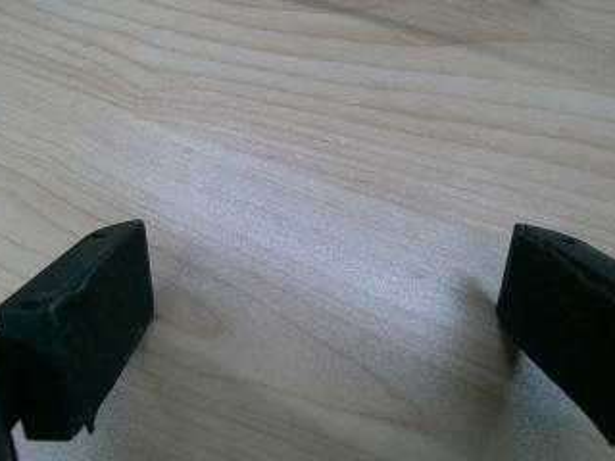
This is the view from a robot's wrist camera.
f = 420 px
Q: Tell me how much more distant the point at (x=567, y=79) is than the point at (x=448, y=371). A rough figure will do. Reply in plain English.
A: The point at (x=567, y=79) sits 0.04 metres further back.
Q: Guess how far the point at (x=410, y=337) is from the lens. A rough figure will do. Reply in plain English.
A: Estimated at 0.10 metres.
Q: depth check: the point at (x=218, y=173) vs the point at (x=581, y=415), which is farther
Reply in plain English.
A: The point at (x=218, y=173).
